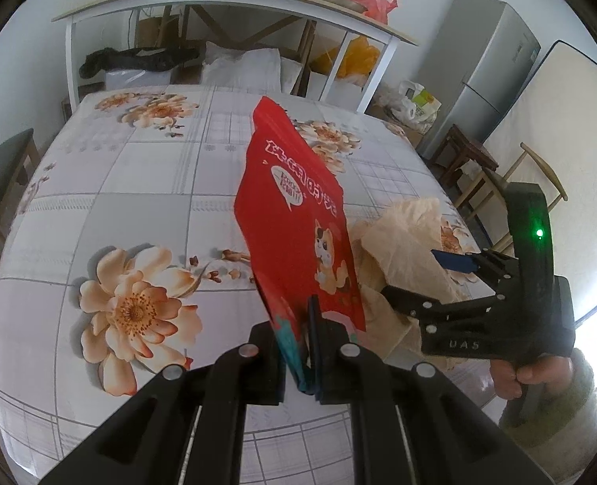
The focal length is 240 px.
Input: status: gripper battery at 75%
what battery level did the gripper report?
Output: The gripper battery is at 75%.
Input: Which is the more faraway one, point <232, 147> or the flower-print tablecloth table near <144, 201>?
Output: Point <232, 147>
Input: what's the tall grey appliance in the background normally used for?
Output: It's a fridge, used for keeping food cold.
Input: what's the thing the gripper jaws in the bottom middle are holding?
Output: A red printed package
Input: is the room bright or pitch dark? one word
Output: Bright
